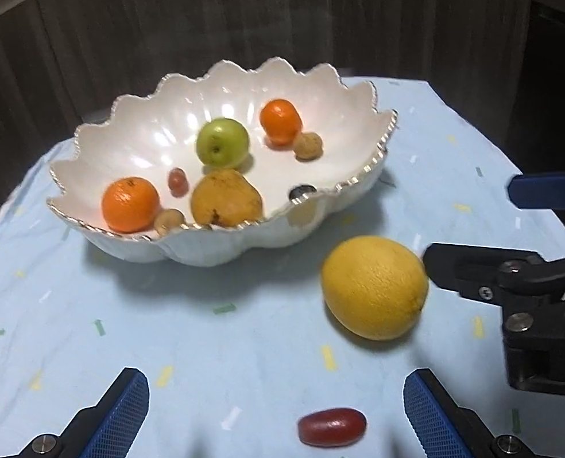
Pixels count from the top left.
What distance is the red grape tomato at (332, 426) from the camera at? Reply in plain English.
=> Looking through the camera, the red grape tomato at (332, 426) is about 144 mm away.
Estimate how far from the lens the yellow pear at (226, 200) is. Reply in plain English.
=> The z-distance from the camera to the yellow pear at (226, 200) is 231 mm.
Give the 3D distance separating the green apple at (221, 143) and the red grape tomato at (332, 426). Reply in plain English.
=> The green apple at (221, 143) and the red grape tomato at (332, 426) sit about 233 mm from each other.
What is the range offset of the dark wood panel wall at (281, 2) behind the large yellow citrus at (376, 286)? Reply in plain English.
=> Along the depth axis, the dark wood panel wall at (281, 2) lies beyond the large yellow citrus at (376, 286) by 399 mm.
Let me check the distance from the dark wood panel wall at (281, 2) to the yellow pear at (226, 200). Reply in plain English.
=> The vector from the dark wood panel wall at (281, 2) to the yellow pear at (226, 200) has a length of 529 mm.
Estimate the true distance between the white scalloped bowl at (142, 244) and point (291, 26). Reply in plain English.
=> Measured point to point, the white scalloped bowl at (142, 244) and point (291, 26) are 580 mm apart.
